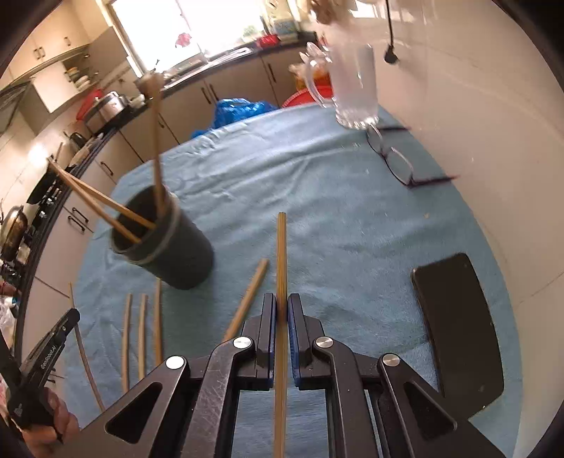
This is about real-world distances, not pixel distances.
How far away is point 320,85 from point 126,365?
1.24m

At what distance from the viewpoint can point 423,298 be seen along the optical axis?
158 millimetres

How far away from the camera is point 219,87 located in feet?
3.35

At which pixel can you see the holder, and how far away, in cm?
[176, 254], 19.1 cm

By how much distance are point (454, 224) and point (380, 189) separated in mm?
104

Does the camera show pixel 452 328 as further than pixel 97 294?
No

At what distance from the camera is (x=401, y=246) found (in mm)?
198

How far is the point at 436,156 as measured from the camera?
0.38 m

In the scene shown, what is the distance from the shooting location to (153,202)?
202 millimetres

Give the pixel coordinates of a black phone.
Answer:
[462,327]

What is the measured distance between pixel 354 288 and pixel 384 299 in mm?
32

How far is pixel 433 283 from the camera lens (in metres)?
0.16

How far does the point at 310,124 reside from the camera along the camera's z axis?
1.172ft

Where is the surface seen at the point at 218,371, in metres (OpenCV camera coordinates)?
(-0.020, 0.043, 0.062)

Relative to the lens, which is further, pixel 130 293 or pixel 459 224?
pixel 130 293

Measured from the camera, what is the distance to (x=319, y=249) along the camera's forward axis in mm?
222

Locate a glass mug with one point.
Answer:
(348,88)

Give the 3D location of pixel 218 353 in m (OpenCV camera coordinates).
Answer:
(-0.022, 0.041, 0.071)

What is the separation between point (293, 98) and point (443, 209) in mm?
730

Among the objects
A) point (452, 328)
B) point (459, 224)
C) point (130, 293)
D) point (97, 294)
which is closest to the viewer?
point (452, 328)
